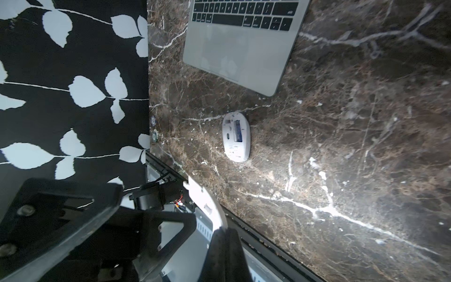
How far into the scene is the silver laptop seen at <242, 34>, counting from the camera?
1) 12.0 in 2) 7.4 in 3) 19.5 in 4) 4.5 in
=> 1
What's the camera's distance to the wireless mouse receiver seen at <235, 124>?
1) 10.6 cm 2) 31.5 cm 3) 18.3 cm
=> 2
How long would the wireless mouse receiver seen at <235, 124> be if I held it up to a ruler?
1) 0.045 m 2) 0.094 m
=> 2
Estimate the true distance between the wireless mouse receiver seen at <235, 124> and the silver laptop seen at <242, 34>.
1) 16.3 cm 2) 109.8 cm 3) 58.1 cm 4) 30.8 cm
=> 1
